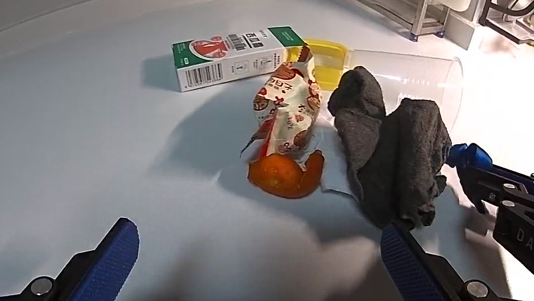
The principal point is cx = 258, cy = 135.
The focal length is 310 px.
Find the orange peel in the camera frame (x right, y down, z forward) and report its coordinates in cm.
(1.4, 2.3, 18.4)
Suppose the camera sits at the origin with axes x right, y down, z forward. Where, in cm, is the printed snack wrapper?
(1.6, -1.3, 17.8)
